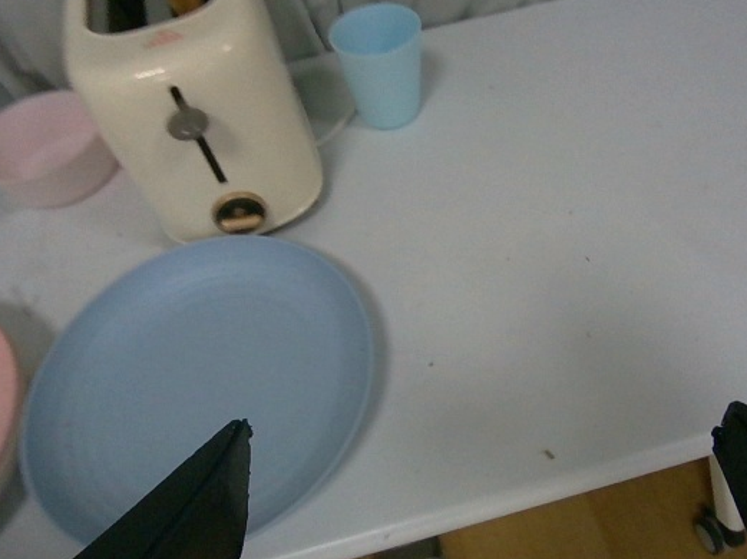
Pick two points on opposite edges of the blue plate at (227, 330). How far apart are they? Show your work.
Actual span ~ 22.5 cm
Opposite edges: (27, 397), (370, 378)
Span in pixels = sqrt((370 - 27)**2 + (397 - 378)**2) = 344 px
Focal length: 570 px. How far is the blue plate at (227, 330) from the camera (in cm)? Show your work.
Depth = focal length * actual span / span in pixels = 570 * 22.5 / 344 = 37.3 cm
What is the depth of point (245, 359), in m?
0.39
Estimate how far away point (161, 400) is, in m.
0.38
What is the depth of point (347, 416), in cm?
35.0
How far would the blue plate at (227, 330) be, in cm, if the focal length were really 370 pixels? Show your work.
Depth = focal length * actual span / span in pixels = 370 * 22.5 / 344 = 24.2 cm
